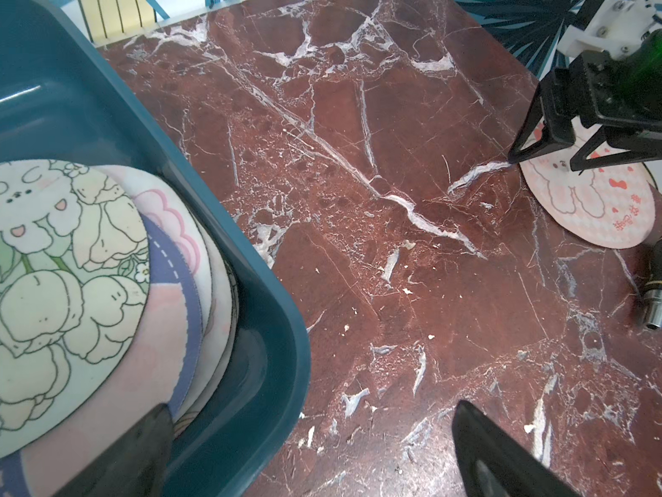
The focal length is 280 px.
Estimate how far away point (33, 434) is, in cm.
15.4
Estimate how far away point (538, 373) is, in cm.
24.9
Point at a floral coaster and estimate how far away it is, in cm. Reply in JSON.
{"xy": [30, 247], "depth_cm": 18.1}
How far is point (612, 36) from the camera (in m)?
0.267
